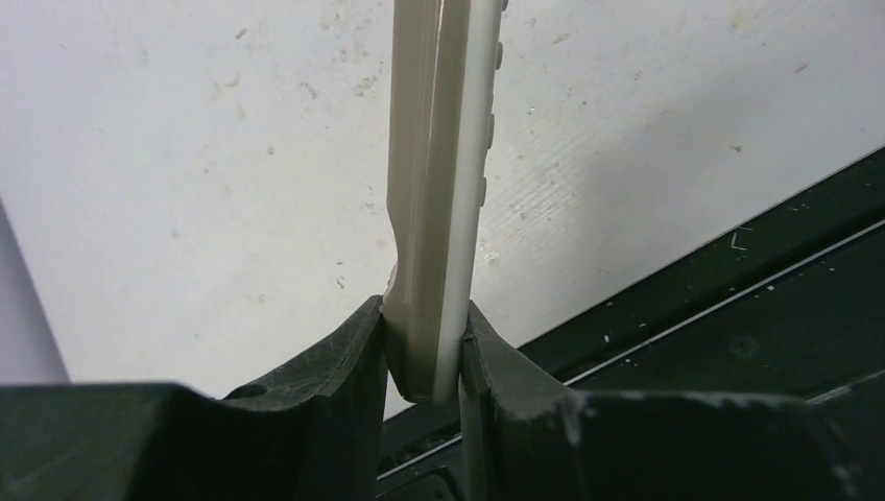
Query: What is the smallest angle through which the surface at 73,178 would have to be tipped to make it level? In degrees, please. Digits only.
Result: 0
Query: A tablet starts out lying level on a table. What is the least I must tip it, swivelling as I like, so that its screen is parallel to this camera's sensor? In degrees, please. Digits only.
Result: 22
